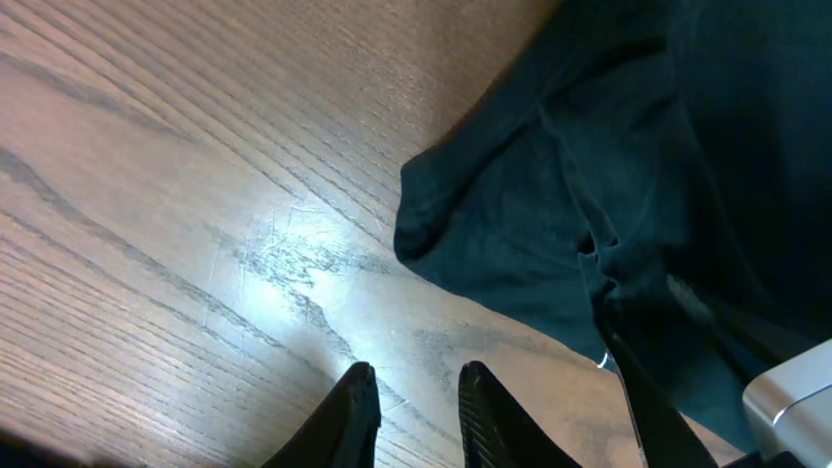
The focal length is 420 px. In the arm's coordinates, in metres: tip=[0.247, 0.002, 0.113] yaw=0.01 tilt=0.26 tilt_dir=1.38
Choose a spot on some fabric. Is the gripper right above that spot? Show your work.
Fabric: pixel (628, 176)
Spot straight below the gripper: (405, 252)
Gap right in the image: about 0.106 m
Gap up in the image: about 0.040 m
Image right, in the arm's axes = (cos(yaw), sin(yaw)) = (cos(0.01), sin(0.01)) = (1.000, 0.010)
Image up, in the arm's axes = (-sin(yaw), cos(yaw)) = (-0.010, 1.000)
Move = gap right * image right + gap up * image up = 0.106 * (1.000, 0.010) + 0.040 * (-0.010, 1.000) = (0.106, 0.041) m
Target = tip + move = (0.247, 0.002) + (0.106, 0.041) = (0.353, 0.043) m
Length of the move = sqrt(0.106^2 + 0.041^2) = 0.114 m
Lined up (within 0.02 m)? 0.114 >= 0.02, so no
